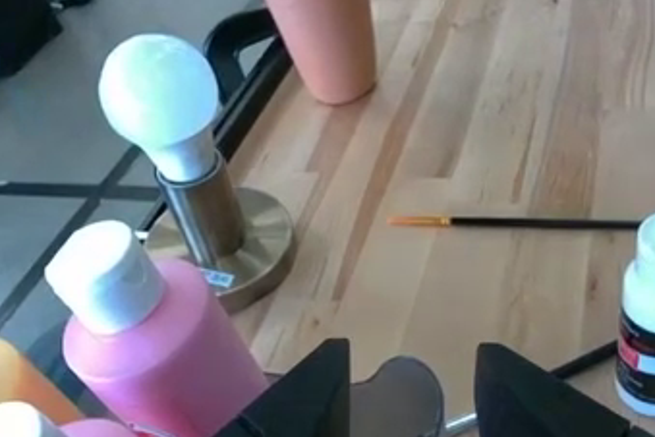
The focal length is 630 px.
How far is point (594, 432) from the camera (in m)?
0.072
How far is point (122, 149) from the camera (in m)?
2.290
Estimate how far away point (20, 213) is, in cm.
216.5
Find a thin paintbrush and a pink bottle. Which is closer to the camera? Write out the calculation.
Thin paintbrush: pixel (435, 221), depth ≈ 39.4 cm
Pink bottle: pixel (155, 352), depth ≈ 18.3 cm
Compare the depths: 18.3 < 39.4
Closer to the camera: pink bottle
